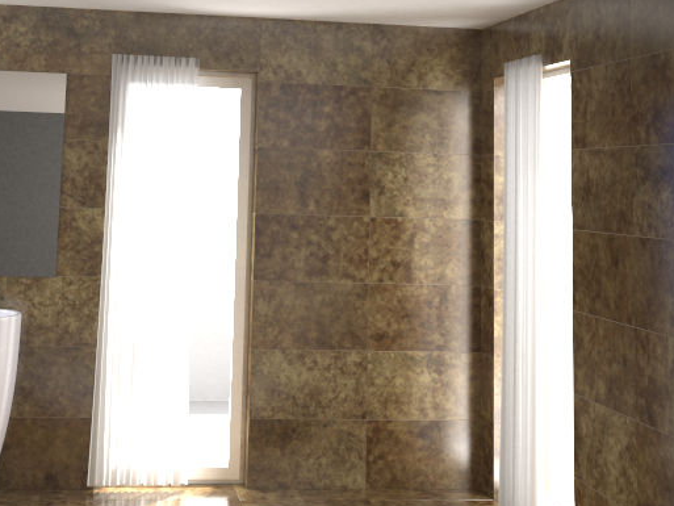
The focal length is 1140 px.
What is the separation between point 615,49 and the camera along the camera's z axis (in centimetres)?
484

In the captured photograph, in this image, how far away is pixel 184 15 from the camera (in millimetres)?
6073

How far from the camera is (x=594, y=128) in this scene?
5.07 meters

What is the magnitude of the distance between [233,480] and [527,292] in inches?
75.3

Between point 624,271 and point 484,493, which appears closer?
point 624,271

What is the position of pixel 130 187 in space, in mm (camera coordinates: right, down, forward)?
(-1100, -343, 6063)

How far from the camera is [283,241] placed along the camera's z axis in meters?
6.27

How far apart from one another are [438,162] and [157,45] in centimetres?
169

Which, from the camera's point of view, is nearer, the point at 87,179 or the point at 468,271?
the point at 87,179

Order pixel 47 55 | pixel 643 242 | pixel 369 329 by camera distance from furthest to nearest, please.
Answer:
1. pixel 369 329
2. pixel 47 55
3. pixel 643 242

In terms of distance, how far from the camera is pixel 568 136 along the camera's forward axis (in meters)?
6.21

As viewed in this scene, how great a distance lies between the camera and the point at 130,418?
6.10 m

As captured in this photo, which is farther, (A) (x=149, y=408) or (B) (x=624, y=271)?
(A) (x=149, y=408)

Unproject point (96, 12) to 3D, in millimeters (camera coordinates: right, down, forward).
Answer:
(-1298, -1282, 5970)

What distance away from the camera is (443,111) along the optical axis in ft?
21.1

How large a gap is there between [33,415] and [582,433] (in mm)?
2731

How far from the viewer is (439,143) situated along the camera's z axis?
21.1 feet

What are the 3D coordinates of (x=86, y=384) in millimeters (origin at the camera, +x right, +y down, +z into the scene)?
(-1312, 674, 6090)

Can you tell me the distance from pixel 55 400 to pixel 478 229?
8.06 feet

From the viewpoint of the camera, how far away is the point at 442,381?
21.3ft

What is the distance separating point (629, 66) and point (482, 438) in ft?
8.34

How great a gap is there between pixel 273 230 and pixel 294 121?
1.98 feet

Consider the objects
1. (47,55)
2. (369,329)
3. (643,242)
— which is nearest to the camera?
(643,242)
